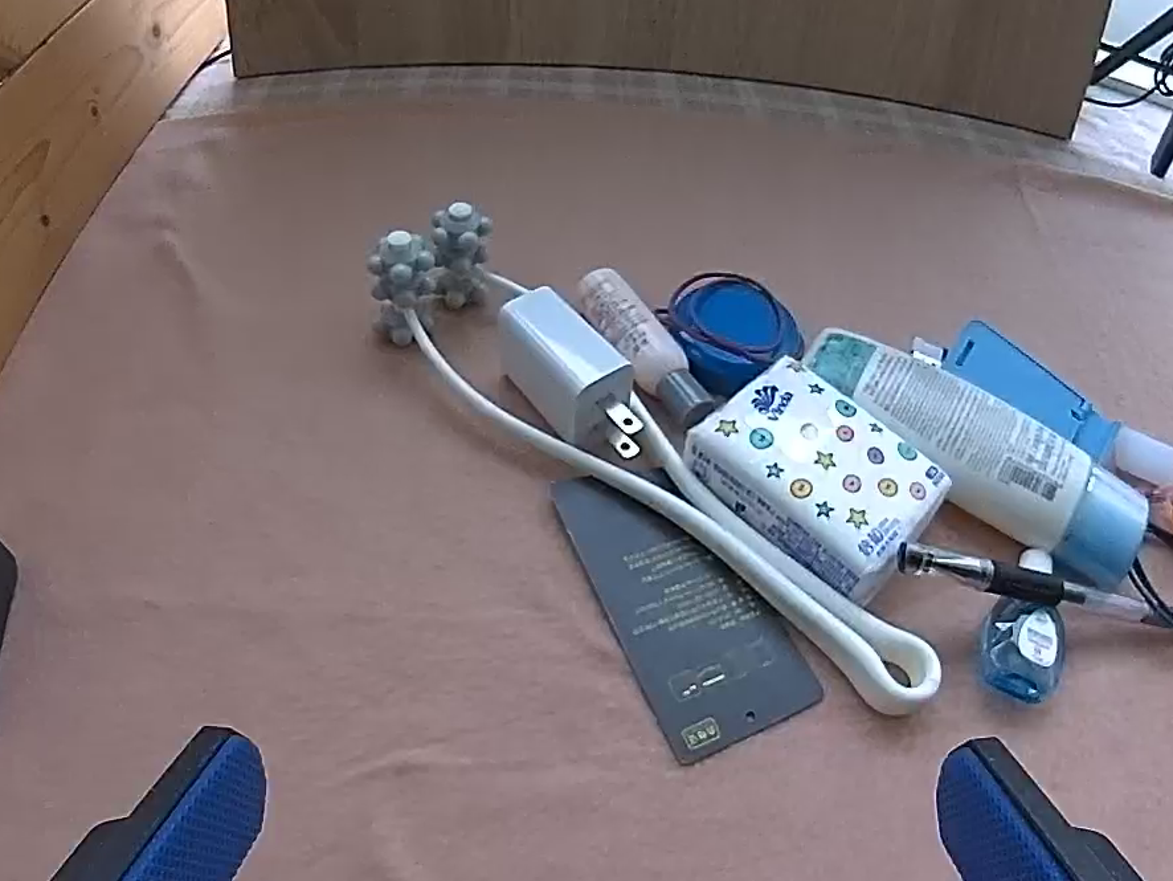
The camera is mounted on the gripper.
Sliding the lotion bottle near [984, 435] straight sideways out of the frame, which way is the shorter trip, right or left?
right
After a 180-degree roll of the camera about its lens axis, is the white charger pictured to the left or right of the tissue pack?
right
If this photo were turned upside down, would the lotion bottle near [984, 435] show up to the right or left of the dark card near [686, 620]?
left
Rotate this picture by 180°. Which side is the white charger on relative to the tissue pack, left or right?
right
